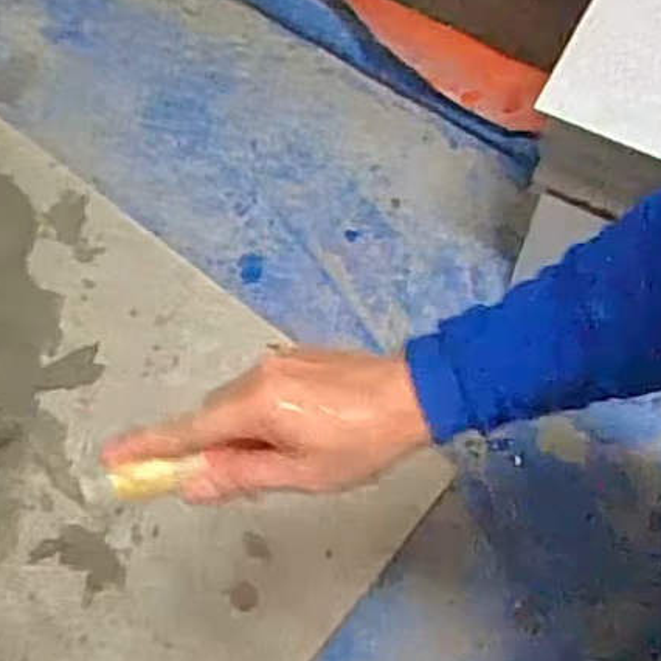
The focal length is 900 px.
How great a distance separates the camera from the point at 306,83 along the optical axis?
107.7cm

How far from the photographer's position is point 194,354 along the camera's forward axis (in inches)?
36.33

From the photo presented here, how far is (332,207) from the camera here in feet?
3.302

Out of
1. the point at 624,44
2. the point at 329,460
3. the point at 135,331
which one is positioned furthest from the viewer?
the point at 135,331

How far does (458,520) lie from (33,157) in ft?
2.049

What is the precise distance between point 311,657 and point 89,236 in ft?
1.640

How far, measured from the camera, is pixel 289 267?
982mm

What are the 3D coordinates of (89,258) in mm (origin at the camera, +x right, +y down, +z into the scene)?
(-258, -77, 988)

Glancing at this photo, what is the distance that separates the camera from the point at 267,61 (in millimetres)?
1088

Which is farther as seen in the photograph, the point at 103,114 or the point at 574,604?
the point at 103,114

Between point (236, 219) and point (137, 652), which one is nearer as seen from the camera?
point (137, 652)

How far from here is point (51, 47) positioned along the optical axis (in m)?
1.131

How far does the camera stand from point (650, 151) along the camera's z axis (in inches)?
27.68

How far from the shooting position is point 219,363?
3.001 feet

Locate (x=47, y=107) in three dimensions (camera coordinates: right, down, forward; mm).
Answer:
(-335, -265, 1099)

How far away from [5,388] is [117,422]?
4.74 inches

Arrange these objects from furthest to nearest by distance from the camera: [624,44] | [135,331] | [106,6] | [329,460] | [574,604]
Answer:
[106,6] > [135,331] > [574,604] > [624,44] > [329,460]

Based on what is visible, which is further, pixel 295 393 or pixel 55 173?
pixel 55 173

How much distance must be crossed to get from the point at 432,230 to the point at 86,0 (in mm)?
541

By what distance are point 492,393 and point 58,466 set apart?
1.801 feet

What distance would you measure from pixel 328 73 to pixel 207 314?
0.343 meters

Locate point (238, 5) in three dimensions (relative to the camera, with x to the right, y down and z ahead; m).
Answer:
(-0.113, -0.400, 1.122)

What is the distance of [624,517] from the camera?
84.7 centimetres
